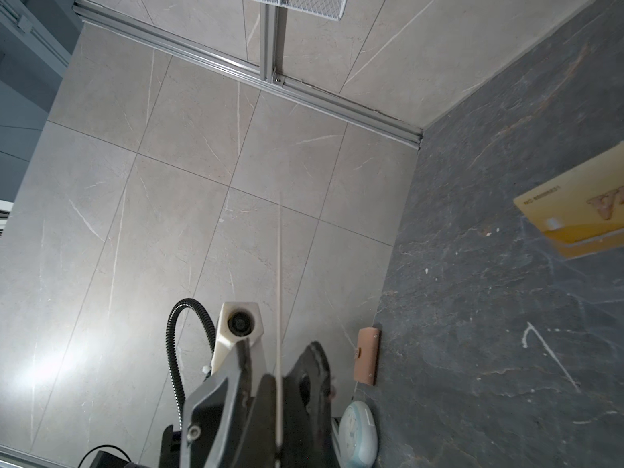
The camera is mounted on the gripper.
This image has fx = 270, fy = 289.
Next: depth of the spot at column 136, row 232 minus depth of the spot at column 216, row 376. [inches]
17.9 inches.
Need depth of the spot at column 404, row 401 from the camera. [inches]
18.1 inches.
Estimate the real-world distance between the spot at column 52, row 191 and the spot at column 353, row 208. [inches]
30.0 inches.
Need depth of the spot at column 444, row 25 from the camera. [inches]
18.3 inches.
